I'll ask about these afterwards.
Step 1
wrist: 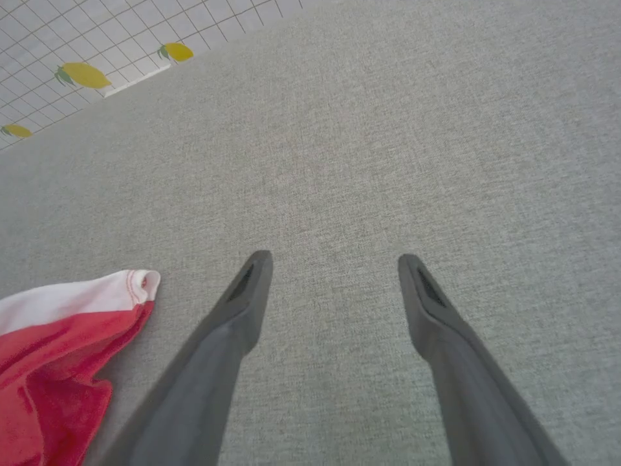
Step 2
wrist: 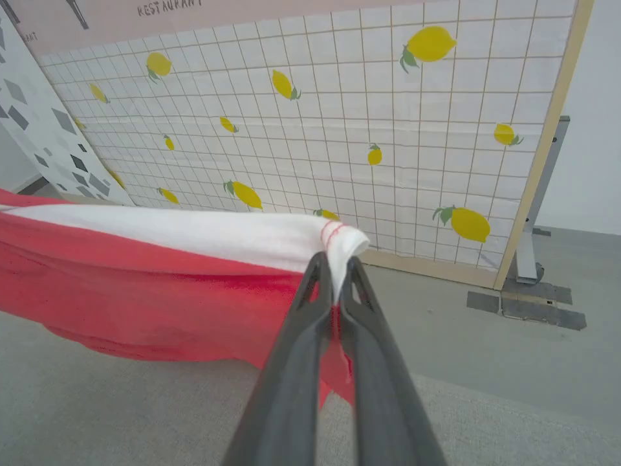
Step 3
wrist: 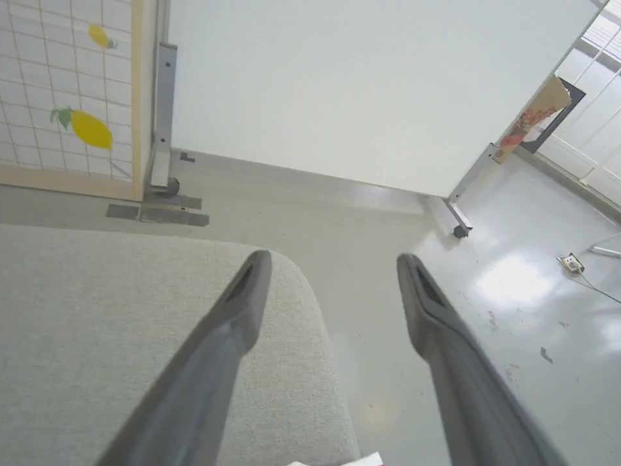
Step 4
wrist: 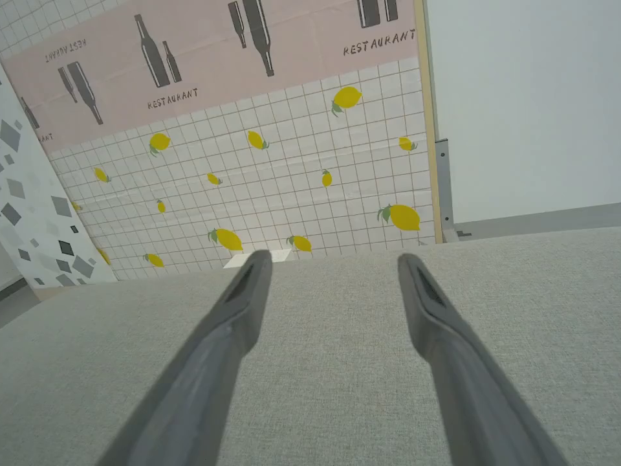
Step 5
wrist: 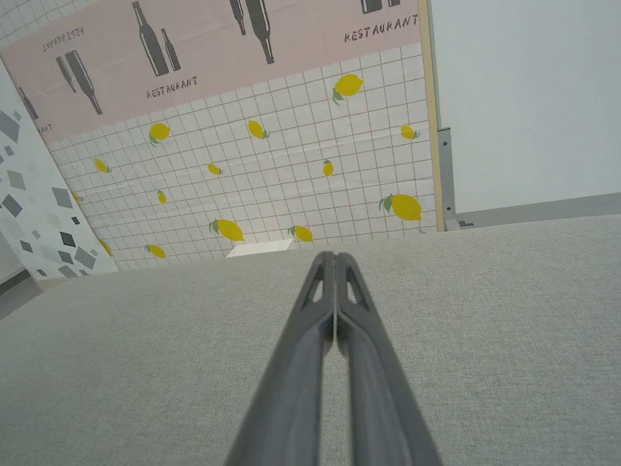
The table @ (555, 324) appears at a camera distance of 0.245 m.
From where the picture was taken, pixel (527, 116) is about 0.886 m away.
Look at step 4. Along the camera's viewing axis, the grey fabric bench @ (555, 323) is 0.260 m out.
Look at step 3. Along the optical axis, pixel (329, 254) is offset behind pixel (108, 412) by 0.735 m.
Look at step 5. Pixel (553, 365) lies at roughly 0.215 m from the camera.
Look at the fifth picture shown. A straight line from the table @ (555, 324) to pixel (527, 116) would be 0.876 m long.
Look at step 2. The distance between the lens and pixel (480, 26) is 0.440 m.
